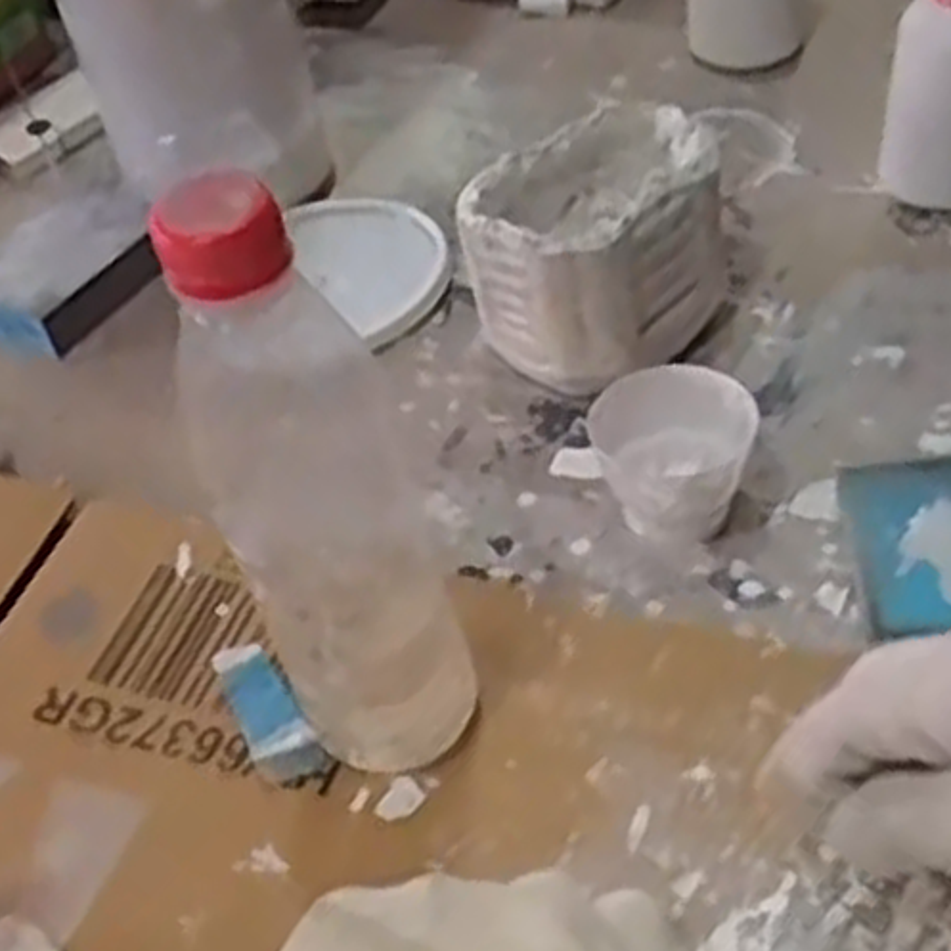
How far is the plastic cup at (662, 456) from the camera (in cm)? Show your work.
Endpoints: (679, 363), (679, 541)
True size: about 7.1 cm
Apparent size = 541 - 363 = 178 px
Focal length: about 1450 px
Depth = focal length * true size / apparent size = 1450 * 7.1 / 178 = 57.8 cm
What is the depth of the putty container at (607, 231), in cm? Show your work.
Endpoints: (594, 109), (594, 394)
True size: about 12.7 cm
Apparent size = 394 - 109 = 285 px
Depth = focal length * true size / apparent size = 1450 * 12.7 / 285 = 64.6 cm
